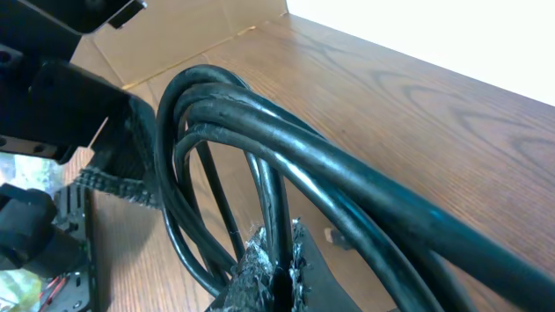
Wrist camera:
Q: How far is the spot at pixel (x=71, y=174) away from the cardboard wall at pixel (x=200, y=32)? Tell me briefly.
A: ~55 cm
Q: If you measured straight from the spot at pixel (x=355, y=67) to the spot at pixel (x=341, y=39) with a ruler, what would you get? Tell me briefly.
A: ~15 cm
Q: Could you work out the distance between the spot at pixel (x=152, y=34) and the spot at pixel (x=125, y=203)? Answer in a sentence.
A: It comes to 55 cm.
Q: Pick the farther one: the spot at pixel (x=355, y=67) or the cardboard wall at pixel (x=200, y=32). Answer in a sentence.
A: It's the cardboard wall at pixel (x=200, y=32).
